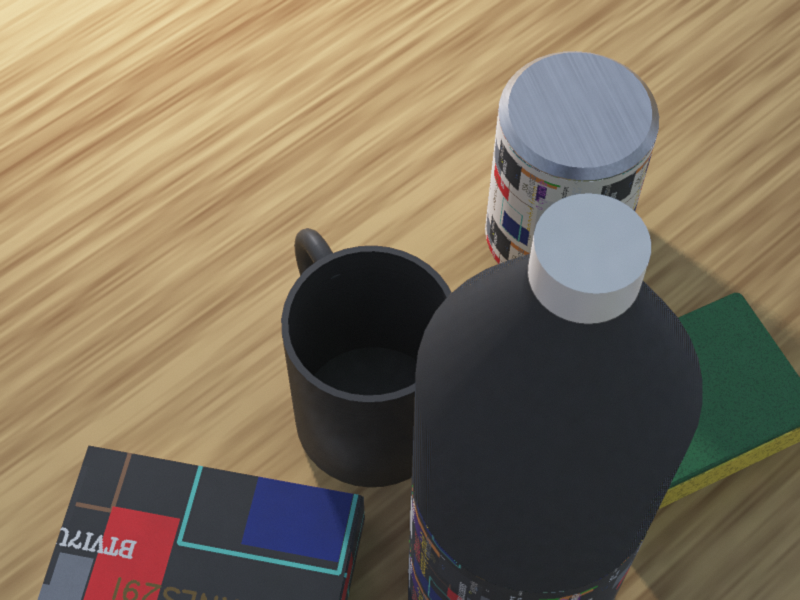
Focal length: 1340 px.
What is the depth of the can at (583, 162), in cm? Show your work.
Actual size ≈ 7.1 cm
Edge pixels: (494, 152), (646, 169)
Apparent size = √((646 - 494)² + (169 - 152)²) = 153 px
Distance = focal length × actual size / apparent size = 1340 × 7.1 / 153 = 62.2 cm
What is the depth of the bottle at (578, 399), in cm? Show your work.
Actual size ≈ 8.6 cm
Edge pixels: (415, 394), (702, 403)
Apparent size = √((702 - 415)² + (403 - 394)²) = 287 px
Distance = focal length × actual size / apparent size = 1340 × 8.6 / 287 = 40.2 cm
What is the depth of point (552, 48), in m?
0.77
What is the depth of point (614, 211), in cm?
34.7
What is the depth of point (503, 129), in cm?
61.2
